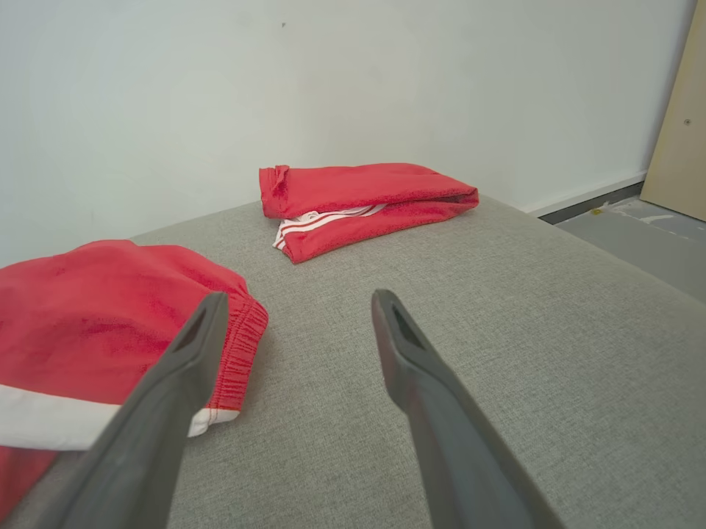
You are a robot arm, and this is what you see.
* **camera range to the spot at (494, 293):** 0.267 m
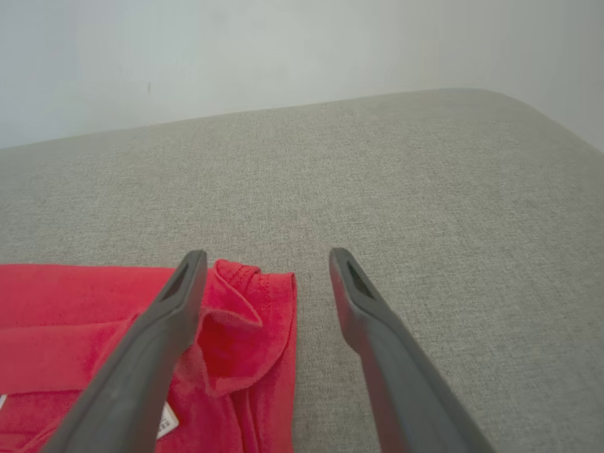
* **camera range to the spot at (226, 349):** 0.135 m
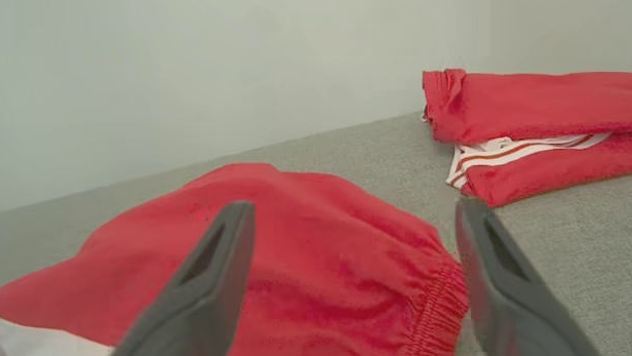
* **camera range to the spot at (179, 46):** 0.614 m
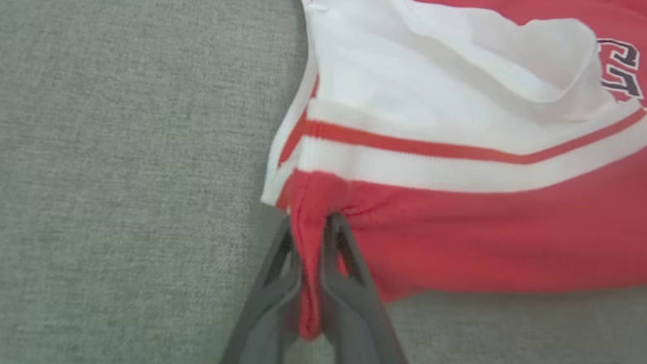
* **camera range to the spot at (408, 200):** 0.122 m
